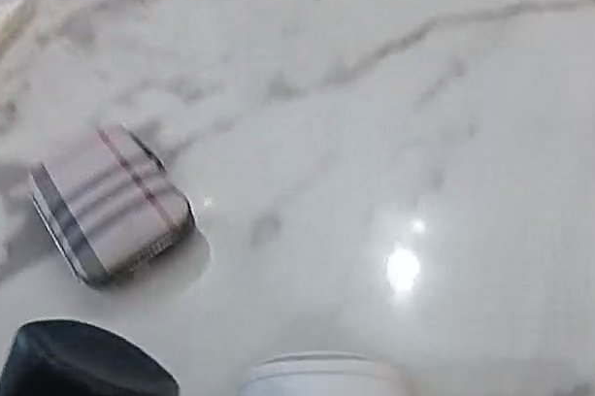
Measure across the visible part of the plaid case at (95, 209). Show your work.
Real size ≈ 6.5 cm
Endpoints: (51, 237), (164, 167)
Apparent size = √((164 - 51)² + (237 - 167)²) = 133 px
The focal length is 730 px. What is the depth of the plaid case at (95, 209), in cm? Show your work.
Depth = focal length × real size / apparent size = 730 × 6.5 / 133 = 35.7 cm
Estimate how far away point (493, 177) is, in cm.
32.6
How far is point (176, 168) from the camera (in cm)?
37.4
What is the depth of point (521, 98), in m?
0.358
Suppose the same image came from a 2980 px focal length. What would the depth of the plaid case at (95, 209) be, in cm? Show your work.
Depth = focal length × real size / apparent size = 2980 × 6.5 / 133 = 145.6 cm
